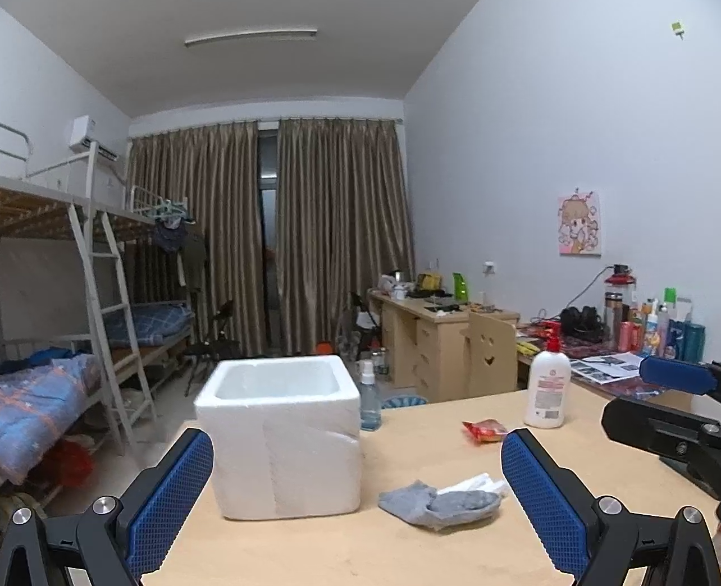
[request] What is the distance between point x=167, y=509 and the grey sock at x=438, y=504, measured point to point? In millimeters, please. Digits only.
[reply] 360
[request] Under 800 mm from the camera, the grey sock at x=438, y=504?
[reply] yes
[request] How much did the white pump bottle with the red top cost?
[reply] The photo doesn't show a price, so I can't tell what it cost.
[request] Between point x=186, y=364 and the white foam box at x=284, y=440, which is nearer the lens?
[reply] white foam box at x=284, y=440
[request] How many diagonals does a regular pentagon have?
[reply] A regular pentagon has five diagonals.
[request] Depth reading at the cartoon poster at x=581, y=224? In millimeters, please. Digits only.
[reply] 1388
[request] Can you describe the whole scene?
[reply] The photo shows a dorm-like room with metal bunk beds on the left, long curtains at the back and desks along the right wall. In the foreground, a light wooden tabletop holds a white foam box, a pump bottle, a red packet and a crumpled grey cloth item. Black gripper parts with blue pads reach in from the edges.
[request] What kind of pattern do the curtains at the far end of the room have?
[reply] Vertical stripes
